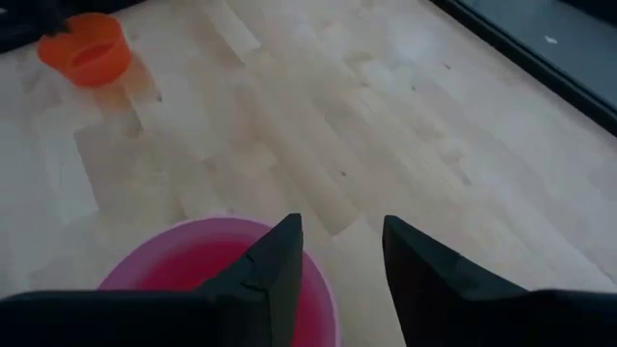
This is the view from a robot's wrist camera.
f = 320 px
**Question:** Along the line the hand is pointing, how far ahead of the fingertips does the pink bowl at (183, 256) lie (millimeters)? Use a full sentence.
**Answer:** The forward offset of the pink bowl at (183, 256) from the gripper's fingertips along the gripper's axis is 94mm.

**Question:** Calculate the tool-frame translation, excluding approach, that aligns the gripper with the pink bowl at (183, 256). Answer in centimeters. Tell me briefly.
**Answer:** The gripper should go 10.2cm left and 7.7cm down.

